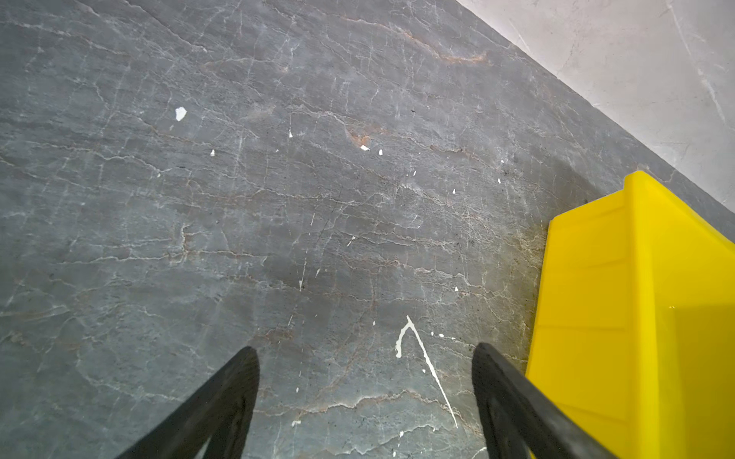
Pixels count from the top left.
Please report the distance between the lens and the spot at pixel [99, 240]. No need to be exact. 14 centimeters.
Camera-to-counter located at [278, 199] range? No need to be exact. 18 centimeters.
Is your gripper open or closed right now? It's open.
what is distance of the spot at pixel [618, 31] to the camera
No need to be exact. 32 centimeters.
How far does the camera sit from the bin located at [636, 318]? No need to be exact. 14 centimeters.
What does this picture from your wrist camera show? It shows a dark grey, veined stone-like surface with white specks and marks on it, a yellow plastic container at the right, and two dark gripper fingers at the bottom edge.
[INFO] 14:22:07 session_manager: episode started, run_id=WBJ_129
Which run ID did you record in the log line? The run ID is WBJ_129.
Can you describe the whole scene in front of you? I'm looking at a dark grey surface with pale and brownish veins, scattered with small white specks and a bent white mark. A bright yellow plastic container stands at the right, and a paler grey surface shows in the top right corner. Two blurry dark fingers of my gripper reach in from the bottom, with nothing held between them.
